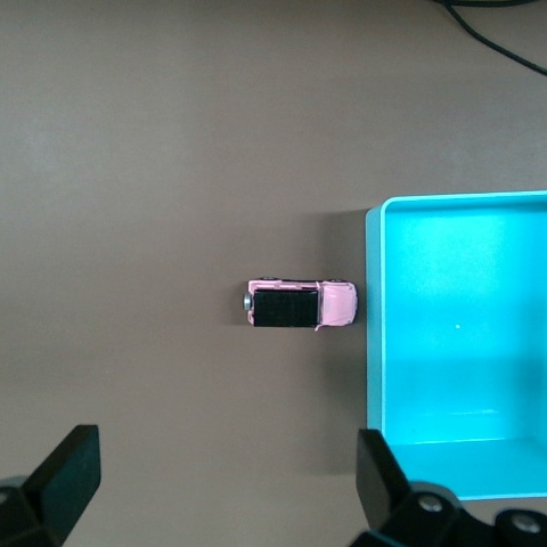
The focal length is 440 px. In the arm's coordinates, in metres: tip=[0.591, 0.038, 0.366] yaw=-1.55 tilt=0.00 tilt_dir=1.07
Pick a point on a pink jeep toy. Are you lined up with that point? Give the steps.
Pink jeep toy: at (275, 302)
Going straight down, the gripper lands at: (249, 295)
Offset right in the image ≈ 0.028 m
Offset up in the image ≈ -0.008 m
Image right, in the arm's axes = (cos(yaw), sin(yaw)) = (cos(-1.55), sin(-1.55)) = (0.021, -1.000)
Image up, in the arm's axes = (-sin(yaw), cos(yaw)) = (1.000, 0.021)
Move = offset right × image right + offset up × image up = 0.028 × (0.021, -1.000) + (-0.008) × (1.000, 0.021) = (-0.007, -0.028) m
Goal = tip + move = (0.591, 0.038) + (-0.007, -0.028) = (0.584, 0.010) m
Distance to move = √((-0.007)² + (-0.028)²) = 0.029 m
Lined up (within 0.02 m)? 0.029 ≥ 0.02, so no
